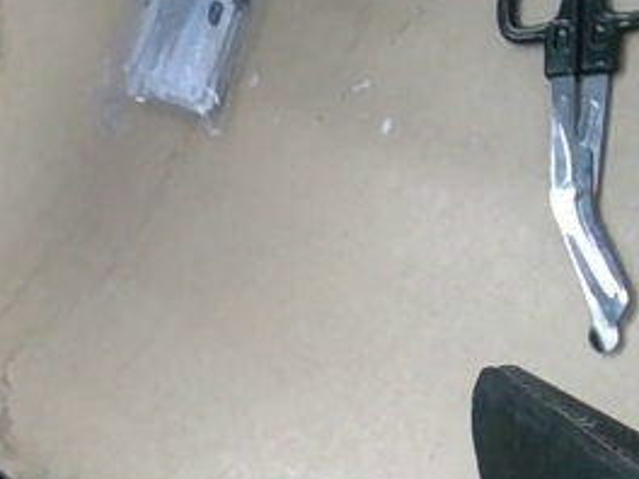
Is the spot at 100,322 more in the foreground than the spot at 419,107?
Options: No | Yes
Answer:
No
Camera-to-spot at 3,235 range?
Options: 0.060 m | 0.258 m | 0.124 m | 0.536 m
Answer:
0.536 m
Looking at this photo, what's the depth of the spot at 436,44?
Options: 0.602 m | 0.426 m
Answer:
0.426 m
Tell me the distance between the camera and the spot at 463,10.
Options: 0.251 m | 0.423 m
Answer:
0.423 m
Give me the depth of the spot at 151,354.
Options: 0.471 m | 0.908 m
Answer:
0.471 m
